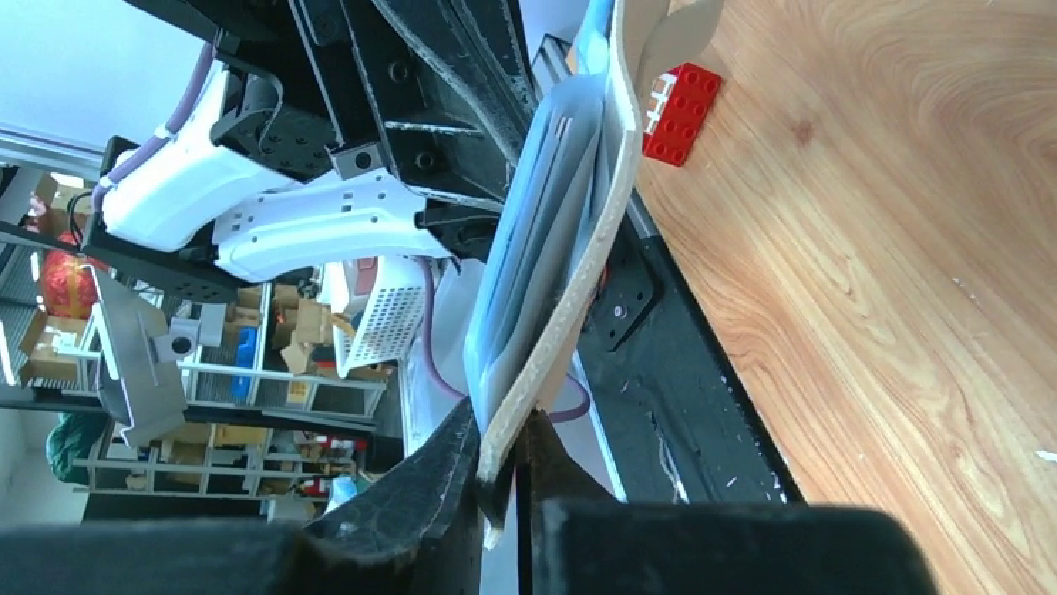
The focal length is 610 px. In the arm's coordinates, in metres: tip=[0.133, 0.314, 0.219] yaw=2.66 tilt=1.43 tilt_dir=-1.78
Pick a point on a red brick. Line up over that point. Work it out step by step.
Red brick: at (676, 114)
Going straight down, the gripper lands at: (972, 476)
Error right in the image ≈ -0.106 m
Error up in the image ≈ 0.254 m
Image right, in the arm's axes = (cos(yaw), sin(yaw)) = (cos(2.66), sin(2.66)) = (-0.886, 0.463)
Image up, in the arm's axes = (-sin(yaw), cos(yaw)) = (-0.463, -0.886)
Move = error right * image right + error up * image up = -0.106 * (-0.886, 0.463) + 0.254 * (-0.463, -0.886) = (-0.024, -0.274) m
Target = tip + move = (0.133, 0.314) + (-0.024, -0.274) = (0.109, 0.040) m
Length of the move = sqrt((-0.024)^2 + (-0.274)^2) = 0.275 m
Already lined up (within 0.02 m)? 0.275 >= 0.02, so no
